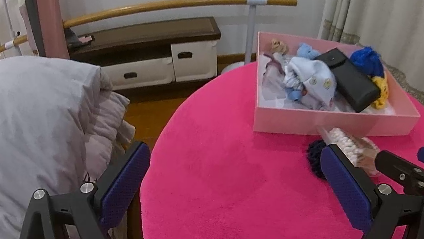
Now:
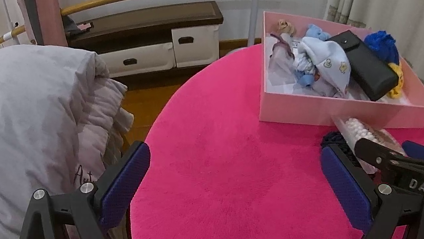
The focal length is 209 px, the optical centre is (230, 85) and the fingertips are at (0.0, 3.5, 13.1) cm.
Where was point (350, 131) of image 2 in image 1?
[333, 139]
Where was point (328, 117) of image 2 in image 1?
[314, 127]
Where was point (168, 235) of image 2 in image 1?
[175, 225]
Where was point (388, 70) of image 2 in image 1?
[371, 84]
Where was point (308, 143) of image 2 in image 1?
[297, 150]
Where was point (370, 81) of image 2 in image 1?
[354, 94]
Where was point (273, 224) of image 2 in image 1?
[265, 218]
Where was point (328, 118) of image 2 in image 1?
[314, 128]
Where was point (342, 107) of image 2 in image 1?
[327, 119]
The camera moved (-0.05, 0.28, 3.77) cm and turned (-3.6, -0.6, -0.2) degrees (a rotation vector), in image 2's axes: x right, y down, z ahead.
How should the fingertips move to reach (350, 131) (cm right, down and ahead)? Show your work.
Same point in image 1: (333, 139)
Lens distortion: too large to triangulate
Depth ~ 18.5 cm
Right of the camera ~ 12.3 cm
Down from the camera ~ 4.6 cm
From the fingertips = (right, down, depth) - fingertips = (12.3, 4.6, 18.5) - (0.0, 3.5, 13.1) = (12.3, 1.1, 5.4) cm
Is that point where the fingertips would close? no
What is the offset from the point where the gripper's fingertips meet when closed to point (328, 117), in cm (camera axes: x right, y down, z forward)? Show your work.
Same point in image 1: (314, 127)
Lens distortion: too large to triangulate
Depth ~ 21.8 cm
Right of the camera ~ 11.2 cm
Down from the camera ~ 3.6 cm
From the fingertips = (right, down, depth) - fingertips = (11.2, 3.6, 21.8) - (0.0, 3.5, 13.1) = (11.2, 0.1, 8.7) cm
Is that point where the fingertips would close? no
